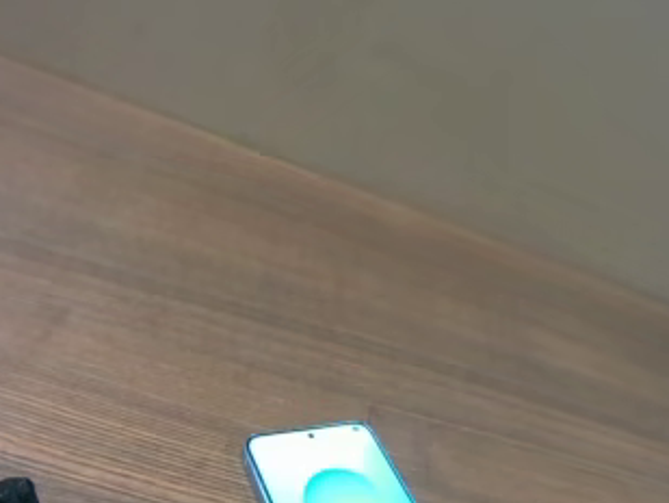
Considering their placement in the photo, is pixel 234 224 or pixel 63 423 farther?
pixel 234 224

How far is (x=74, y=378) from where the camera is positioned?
0.334 meters

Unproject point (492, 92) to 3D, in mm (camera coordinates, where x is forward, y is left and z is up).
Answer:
(583, -134, 133)

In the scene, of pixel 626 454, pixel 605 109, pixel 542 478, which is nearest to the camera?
pixel 542 478

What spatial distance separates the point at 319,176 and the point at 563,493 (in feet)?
1.124

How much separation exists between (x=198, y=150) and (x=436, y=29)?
0.703 feet

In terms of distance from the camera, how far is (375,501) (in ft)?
1.041

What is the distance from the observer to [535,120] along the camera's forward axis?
1.940ft

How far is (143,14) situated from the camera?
0.572 metres

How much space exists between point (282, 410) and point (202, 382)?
0.043m

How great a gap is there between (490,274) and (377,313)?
0.150 metres

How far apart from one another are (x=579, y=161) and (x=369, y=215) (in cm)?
19.5

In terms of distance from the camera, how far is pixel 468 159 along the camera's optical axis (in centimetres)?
61.2

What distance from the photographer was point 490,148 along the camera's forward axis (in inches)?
23.89

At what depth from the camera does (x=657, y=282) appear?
66.0 centimetres

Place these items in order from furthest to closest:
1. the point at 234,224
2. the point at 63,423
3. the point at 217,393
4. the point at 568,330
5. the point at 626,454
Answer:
the point at 568,330
the point at 234,224
the point at 626,454
the point at 217,393
the point at 63,423

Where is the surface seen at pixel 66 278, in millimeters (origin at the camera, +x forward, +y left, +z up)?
(390, 142, -15)

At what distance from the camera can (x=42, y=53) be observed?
59.2 cm

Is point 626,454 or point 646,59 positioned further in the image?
point 646,59

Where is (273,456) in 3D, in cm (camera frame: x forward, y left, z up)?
(32.3, 2.7, -9.4)

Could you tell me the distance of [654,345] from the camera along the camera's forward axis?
577 mm

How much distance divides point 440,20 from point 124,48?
0.255m

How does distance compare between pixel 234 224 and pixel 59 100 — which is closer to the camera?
pixel 234 224
